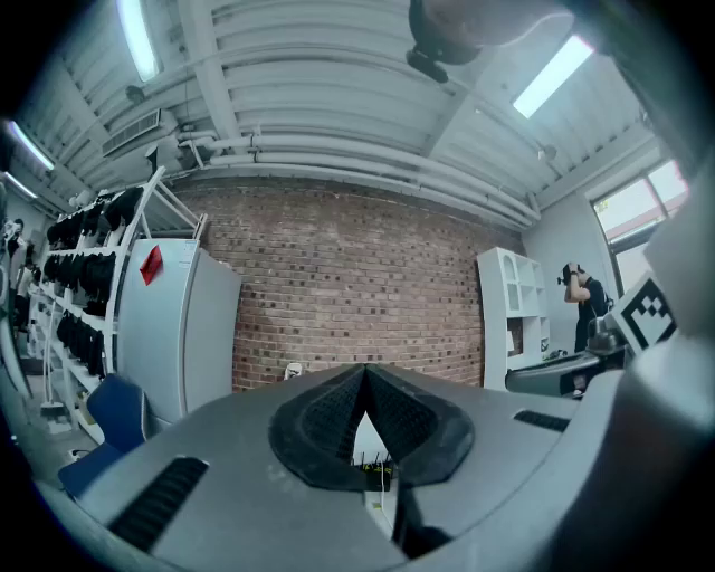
As the crow flies, the surface at 256,299 to the surface at 280,349 is 0.39 m.
The distance from the surface at 373,268 to the surface at 276,207 is 0.98 m.
Looking through the camera, the surface at 276,207 is about 1.28 m away.
